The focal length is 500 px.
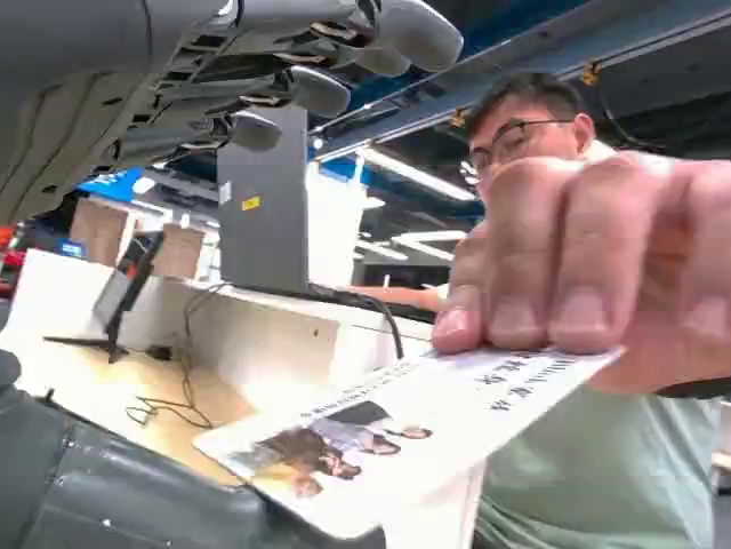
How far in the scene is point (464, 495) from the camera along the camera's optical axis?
0.49 meters

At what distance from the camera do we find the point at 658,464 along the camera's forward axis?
2.105 ft

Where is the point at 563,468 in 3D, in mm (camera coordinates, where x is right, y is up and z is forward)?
(267, -262, 683)

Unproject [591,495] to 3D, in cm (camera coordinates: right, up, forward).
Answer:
(29.5, -29.1, 66.4)

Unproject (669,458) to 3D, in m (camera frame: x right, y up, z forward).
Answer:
(0.384, -0.232, 0.645)

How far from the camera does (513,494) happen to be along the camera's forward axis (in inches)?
28.52

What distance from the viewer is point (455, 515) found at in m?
0.49

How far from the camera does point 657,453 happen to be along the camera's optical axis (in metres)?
0.64

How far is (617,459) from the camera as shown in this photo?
651 mm

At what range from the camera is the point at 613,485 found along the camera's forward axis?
2.137 feet

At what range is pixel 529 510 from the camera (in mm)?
711

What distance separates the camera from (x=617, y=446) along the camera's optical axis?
0.65m
